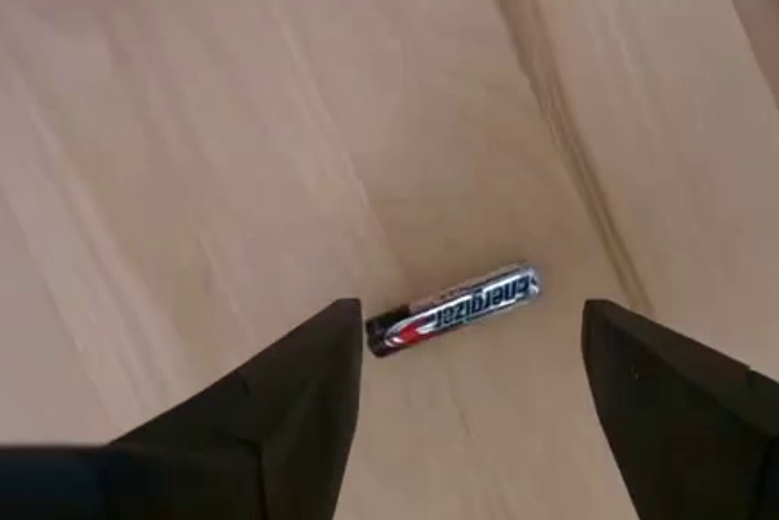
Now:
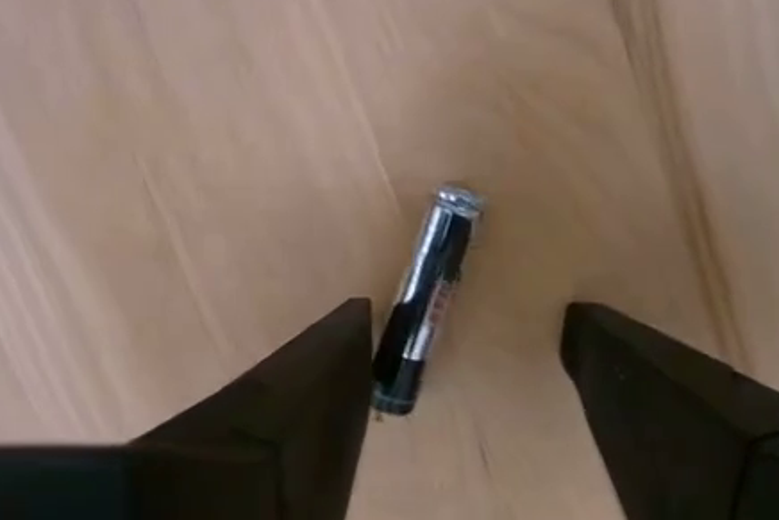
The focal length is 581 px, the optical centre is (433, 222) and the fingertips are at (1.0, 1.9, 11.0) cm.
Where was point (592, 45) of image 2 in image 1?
[507, 90]
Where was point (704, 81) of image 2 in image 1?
[592, 110]
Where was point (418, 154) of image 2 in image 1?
[395, 188]
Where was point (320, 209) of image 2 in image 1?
[323, 236]
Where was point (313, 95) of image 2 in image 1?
[313, 151]
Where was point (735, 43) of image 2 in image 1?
[610, 82]
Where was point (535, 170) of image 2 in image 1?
[479, 191]
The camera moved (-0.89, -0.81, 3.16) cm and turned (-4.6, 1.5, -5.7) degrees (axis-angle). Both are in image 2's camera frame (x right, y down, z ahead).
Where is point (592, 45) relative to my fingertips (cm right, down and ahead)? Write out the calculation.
Match in image 1: (507, 90)
Lens distortion: small
With the camera's turn undone = (507, 90) rotated by (4.6, -1.5, 5.7) degrees = (508, 48)
Disparity in x = 508 - 592 = -84 px
Pixels from centre = 508 - 433 = 75 px
Depth = (focal length * move right - pixels from centre * move ahead) / disparity = (581 * (-0.89) - 75 * 3.16) / (-84) = (-517.09 - 237) / (-84) = -754.09 / (-84) = 9.0 cm
Right of the camera = (x - centre x) * depth / focal length = (592 - 433) * 9.0 / 581 = 2.5 cm
Down from the camera = (y - centre y) * depth / focal length = (45 - 222) * 9.0 / 581 = -2.7 cm
Offset = (right, down, depth) - fingertips = (2.5, -2.7, 9.0) - (1.0, 1.9, 11.0) = (1.5, -4.6, -2.0) cm
Would the fingertips close on that exact spot? no
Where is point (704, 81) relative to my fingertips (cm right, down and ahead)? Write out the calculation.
Match in image 1: (592, 110)
Lens distortion: small
With the camera's turn undone = (592, 110) rotated by (4.6, -1.5, 5.7) degrees = (591, 78)
Disparity in x = 591 - 704 = -113 px
Pixels from centre = 591 - 433 = 158 px
Depth = (focal length * move right - pixels from centre * move ahead) / disparity = (581 * (-0.89) - 158 * 3.16) / (-113) = (-517.09 - 499.28) / (-113) = -1016.37 / (-113) = 9.0 cm
Right of the camera = (x - centre x) * depth / focal length = (704 - 433) * 9.0 / 581 = 4.2 cm
Down from the camera = (y - centre y) * depth / focal length = (81 - 222) * 9.0 / 581 = -2.2 cm
Offset = (right, down, depth) - fingertips = (4.2, -2.2, 9.0) - (1.0, 1.9, 11.0) = (3.2, -4.1, -2.0) cm
Would the fingertips close on that exact spot? no
